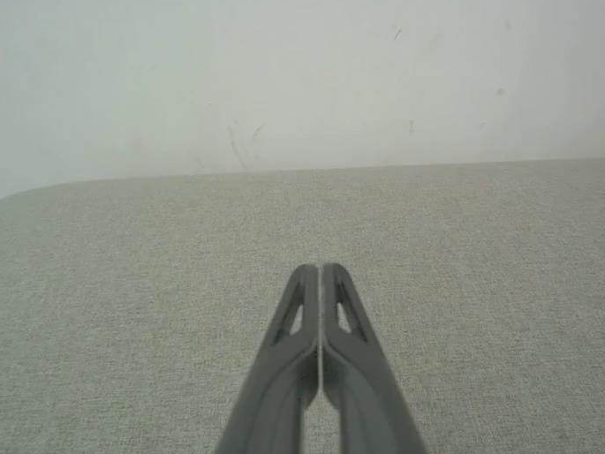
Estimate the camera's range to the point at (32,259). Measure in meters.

0.39 m

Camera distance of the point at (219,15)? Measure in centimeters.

56 cm

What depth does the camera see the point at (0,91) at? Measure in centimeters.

63 cm

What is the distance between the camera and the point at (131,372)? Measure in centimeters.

27 cm

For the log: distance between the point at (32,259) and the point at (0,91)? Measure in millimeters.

370 mm

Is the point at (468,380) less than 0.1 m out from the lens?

No

